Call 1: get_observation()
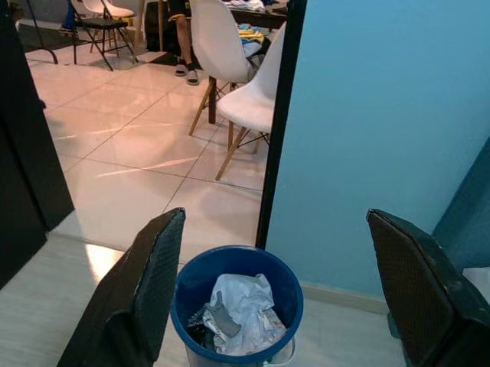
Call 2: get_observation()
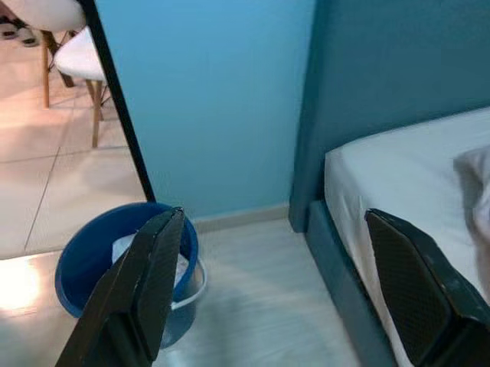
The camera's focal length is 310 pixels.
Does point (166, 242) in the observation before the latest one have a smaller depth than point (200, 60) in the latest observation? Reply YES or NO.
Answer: YES
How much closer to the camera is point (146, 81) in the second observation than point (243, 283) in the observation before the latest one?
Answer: 13.8 centimetres
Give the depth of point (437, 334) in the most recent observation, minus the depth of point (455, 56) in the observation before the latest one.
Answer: -46.7 centimetres
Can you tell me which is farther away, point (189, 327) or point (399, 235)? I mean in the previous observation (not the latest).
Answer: point (189, 327)
